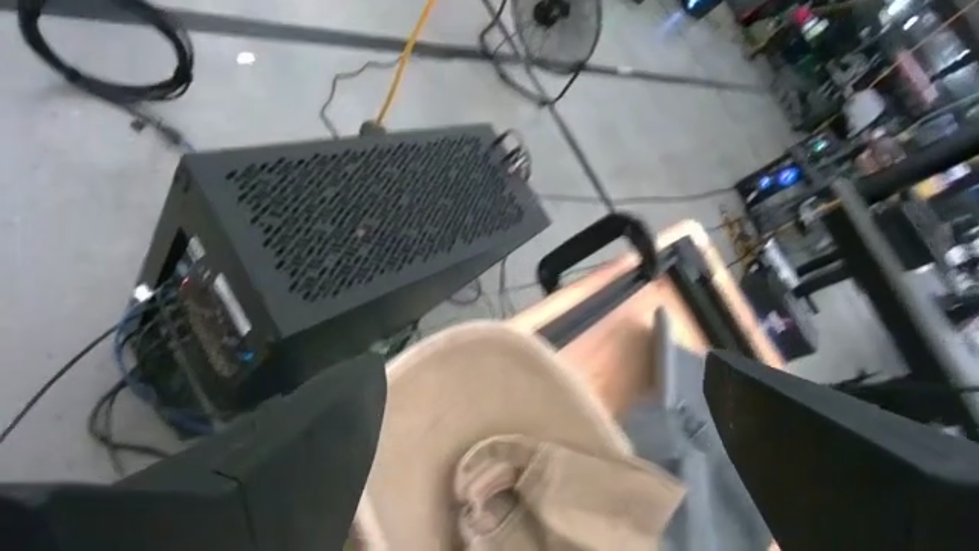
Before approaching the tan hat at (484, 389), the arm must first move 1.6 centimetres to the left and 9.5 centimetres down.
Depth-wise, along the approach, the fabric at (552, 498) lies in front of the fingers by 12.1 centimetres.
In the camera picture, the jaws need to travel toward the fabric at (552, 498) by going down.
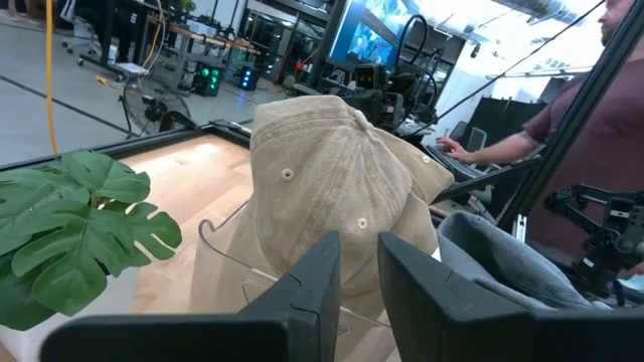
Depth-wise, along the approach, the tan hat at (345, 180) lies in front of the fingers by 11.9 centimetres.
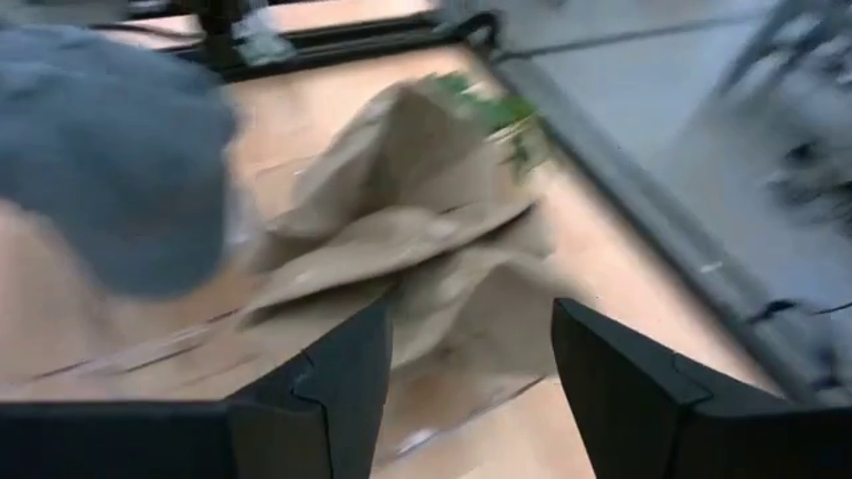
Depth-wise, along the approach, the hat at (120, 125) lies in front of the fingers by 18.9 centimetres.
